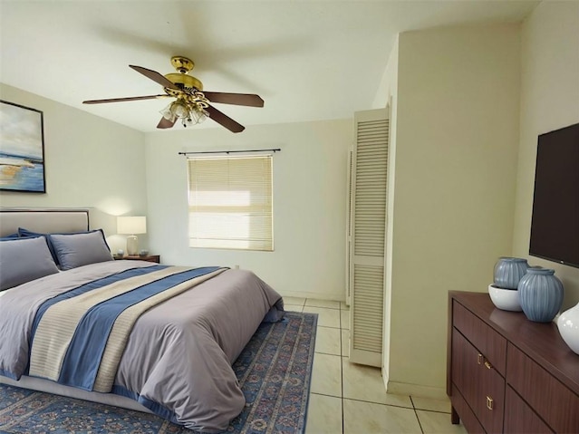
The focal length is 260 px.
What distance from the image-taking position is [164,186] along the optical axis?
4179mm

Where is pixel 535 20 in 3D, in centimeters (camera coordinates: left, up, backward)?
(-146, 116, -152)

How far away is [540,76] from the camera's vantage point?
57.6 inches

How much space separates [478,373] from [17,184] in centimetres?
416

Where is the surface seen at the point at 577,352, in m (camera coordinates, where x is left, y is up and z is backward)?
(-0.95, -0.45, -0.85)

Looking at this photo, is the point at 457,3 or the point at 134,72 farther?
the point at 134,72

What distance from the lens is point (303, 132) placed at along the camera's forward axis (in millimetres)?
3654

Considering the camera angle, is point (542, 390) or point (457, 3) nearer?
point (542, 390)

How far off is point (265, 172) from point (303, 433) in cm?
301

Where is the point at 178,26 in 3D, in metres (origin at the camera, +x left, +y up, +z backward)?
(0.75, 1.29, -1.74)

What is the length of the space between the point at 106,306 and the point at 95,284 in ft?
1.95

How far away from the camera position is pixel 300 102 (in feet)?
9.88

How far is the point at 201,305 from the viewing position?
1.83 m

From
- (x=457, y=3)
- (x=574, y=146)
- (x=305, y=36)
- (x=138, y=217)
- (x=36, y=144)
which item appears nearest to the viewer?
(x=574, y=146)

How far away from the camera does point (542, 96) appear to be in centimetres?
145

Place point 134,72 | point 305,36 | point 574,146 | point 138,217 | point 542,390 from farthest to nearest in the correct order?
point 138,217 > point 134,72 > point 305,36 > point 574,146 > point 542,390

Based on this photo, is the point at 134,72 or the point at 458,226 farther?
the point at 134,72

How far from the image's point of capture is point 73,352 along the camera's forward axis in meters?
1.61

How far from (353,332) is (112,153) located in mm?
3904

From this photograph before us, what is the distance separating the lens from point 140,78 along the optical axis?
7.92 feet

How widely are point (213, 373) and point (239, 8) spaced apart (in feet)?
7.23

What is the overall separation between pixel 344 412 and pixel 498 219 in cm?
162

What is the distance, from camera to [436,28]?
1.71 metres
